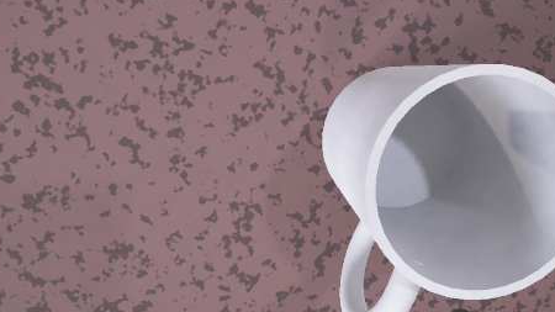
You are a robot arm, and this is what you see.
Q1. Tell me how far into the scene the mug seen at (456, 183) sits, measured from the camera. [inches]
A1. approx. 9 in

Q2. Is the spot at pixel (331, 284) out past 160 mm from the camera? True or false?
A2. true

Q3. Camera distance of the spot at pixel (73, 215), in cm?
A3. approx. 23 cm

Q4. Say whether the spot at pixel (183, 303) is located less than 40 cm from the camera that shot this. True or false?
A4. true

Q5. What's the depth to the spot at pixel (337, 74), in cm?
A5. approx. 22 cm

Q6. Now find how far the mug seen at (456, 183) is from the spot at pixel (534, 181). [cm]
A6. approx. 5 cm

